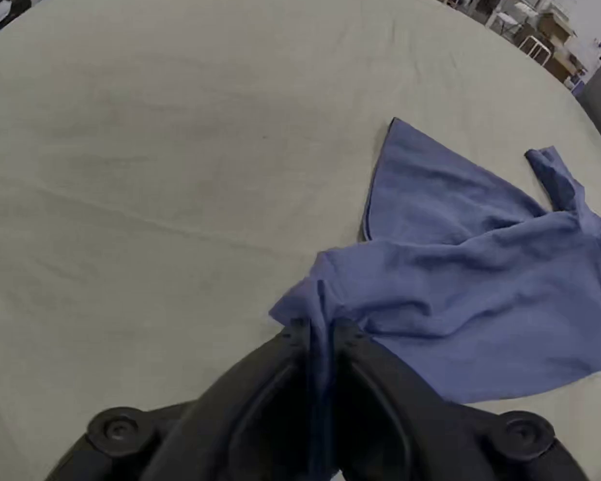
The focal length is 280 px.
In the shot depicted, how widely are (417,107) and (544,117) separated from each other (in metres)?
0.449

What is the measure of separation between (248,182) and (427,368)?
0.184 m

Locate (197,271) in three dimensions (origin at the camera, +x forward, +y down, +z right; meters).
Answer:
(0.177, 0.022, -0.068)

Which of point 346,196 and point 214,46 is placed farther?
point 214,46

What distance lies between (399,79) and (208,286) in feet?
1.136

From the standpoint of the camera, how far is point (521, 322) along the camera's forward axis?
0.169 metres

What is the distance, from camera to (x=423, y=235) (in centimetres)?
21.5

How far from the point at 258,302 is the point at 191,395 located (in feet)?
0.246

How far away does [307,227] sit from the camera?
203 mm

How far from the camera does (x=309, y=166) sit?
225 mm

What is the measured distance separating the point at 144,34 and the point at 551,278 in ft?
1.838

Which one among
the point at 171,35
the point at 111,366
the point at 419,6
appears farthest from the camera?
the point at 419,6

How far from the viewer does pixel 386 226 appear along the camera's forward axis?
21.3cm

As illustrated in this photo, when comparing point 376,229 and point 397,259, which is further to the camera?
point 376,229

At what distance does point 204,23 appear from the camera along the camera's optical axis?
29.7 centimetres

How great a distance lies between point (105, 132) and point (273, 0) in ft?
1.278

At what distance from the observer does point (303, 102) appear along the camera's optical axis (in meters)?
0.256

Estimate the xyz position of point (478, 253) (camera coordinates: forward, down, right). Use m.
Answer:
(0.178, 0.013, 0.132)

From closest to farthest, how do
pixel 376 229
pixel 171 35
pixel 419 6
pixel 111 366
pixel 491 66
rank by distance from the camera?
1. pixel 111 366
2. pixel 376 229
3. pixel 171 35
4. pixel 491 66
5. pixel 419 6

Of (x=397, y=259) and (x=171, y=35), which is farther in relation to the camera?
(x=171, y=35)

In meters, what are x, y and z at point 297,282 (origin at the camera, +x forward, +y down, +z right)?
(0.186, 0.028, -0.002)

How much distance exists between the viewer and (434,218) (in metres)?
0.222

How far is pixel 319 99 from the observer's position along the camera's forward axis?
0.864ft
